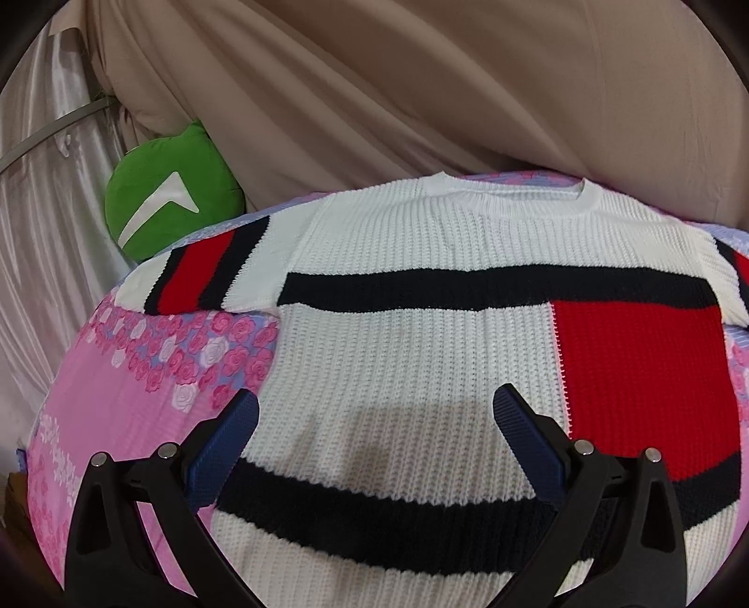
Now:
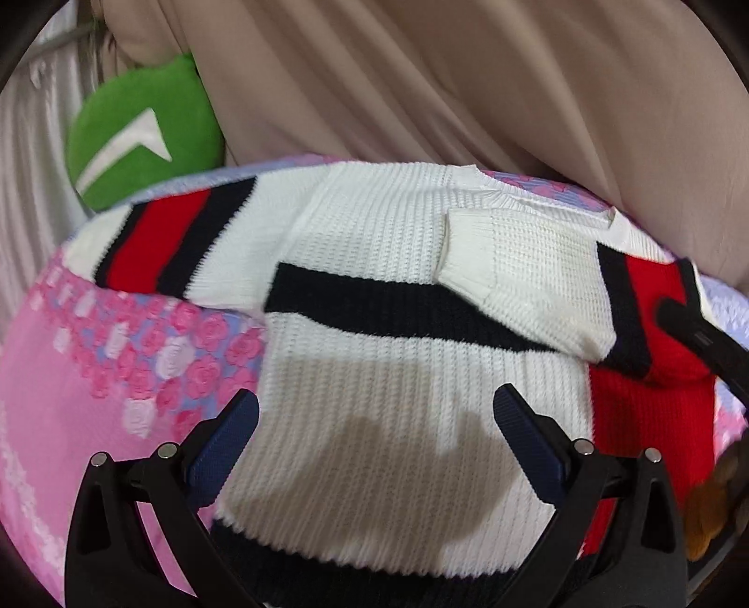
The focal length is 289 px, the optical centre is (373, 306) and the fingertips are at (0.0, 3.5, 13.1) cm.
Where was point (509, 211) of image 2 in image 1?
[475, 204]
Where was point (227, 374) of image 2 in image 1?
[253, 354]
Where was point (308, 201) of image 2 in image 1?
[307, 227]
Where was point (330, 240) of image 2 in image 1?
[324, 252]
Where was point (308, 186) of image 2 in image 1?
[308, 215]
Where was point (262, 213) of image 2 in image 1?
[274, 241]
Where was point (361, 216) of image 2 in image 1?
[348, 231]
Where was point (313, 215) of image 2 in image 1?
[311, 236]
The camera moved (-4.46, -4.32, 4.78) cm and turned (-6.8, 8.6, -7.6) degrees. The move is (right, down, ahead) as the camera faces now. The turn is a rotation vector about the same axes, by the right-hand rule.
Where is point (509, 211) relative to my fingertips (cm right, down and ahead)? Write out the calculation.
In image 1: (475, 204)
Lens distortion: too large to triangulate
Depth ≈ 21.9 cm
Right of the camera ≈ 11.6 cm
Down from the camera ≈ -8.1 cm
Offset = (right, down, depth) − fingertips = (11.6, -8.1, 21.9) − (0.0, 3.5, 13.1) = (11.6, -11.6, 8.8) cm
Is that point where the fingertips would close? no
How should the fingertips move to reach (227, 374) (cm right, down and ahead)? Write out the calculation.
In image 1: (253, 354)
Lens distortion: large, but it mostly cancels out here
With the camera's turn undone = (253, 354) rotated by (6.8, -8.6, 7.6) degrees = (196, 301)
Shift in y = 301 − 374 = -73 px
Pixels from centre = 301 − 306 = -5 px
Depth = (focal length × move down − pixels from centre × move ahead) ÷ shift = (289 × (-4.32) − (-5) × 4.78) ÷ (-73) = (-1248.48 − (-23.9)) ÷ (-73) = -1224.58 ÷ (-73) = 16.8 cm
Right of the camera ≈ -9.6 cm
Down from the camera ≈ 4.5 cm
Offset = (right, down, depth) − fingertips = (-9.6, 4.5, 16.8) − (0.0, 3.5, 13.1) = (-9.6, 1.0, 3.7) cm
Is that point where the fingertips would close? no
